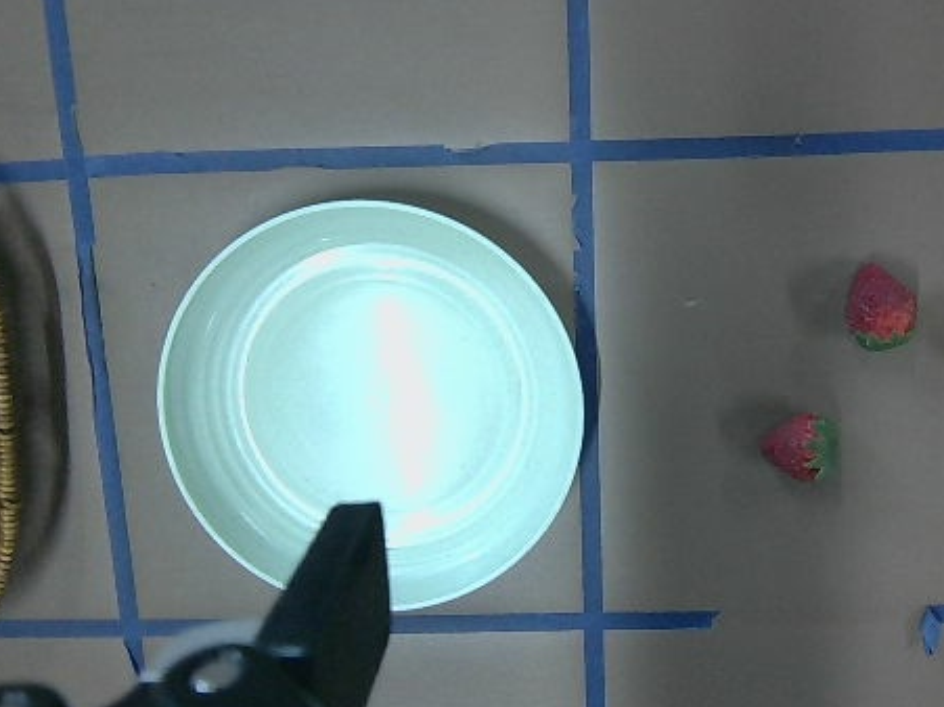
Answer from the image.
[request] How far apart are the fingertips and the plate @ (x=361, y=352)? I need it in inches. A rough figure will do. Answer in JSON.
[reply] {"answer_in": 13}
